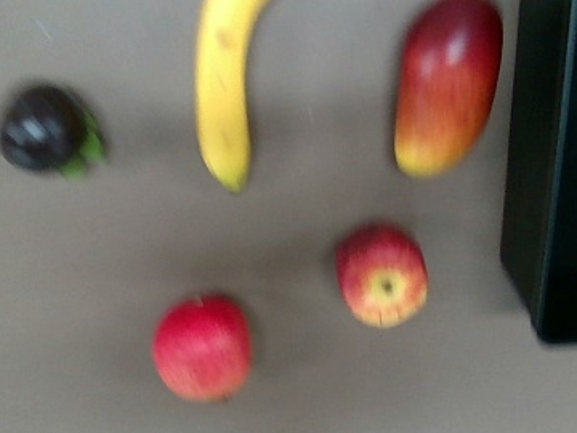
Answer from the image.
To slide the apple away from the dark purple fruit at pixel [48, 127], which way should I push it, right or left, from the camera's view?
right

If a horizontal line sweeps up the photo from its bottom edge, which would it touch first, the banana or the red pomegranate?
the red pomegranate

Would shoving the apple rightward bring it closer to the middle of the picture?
no

If the wrist camera were rolled a full turn about its viewing axis before the shot, which side of the red pomegranate would the red-yellow mango appear on, left or right?
right

Seen from the camera, is the motion right or left when the hand shifts sideways from where the red-yellow mango is to where the dark purple fruit at pixel [48, 127] is?
left

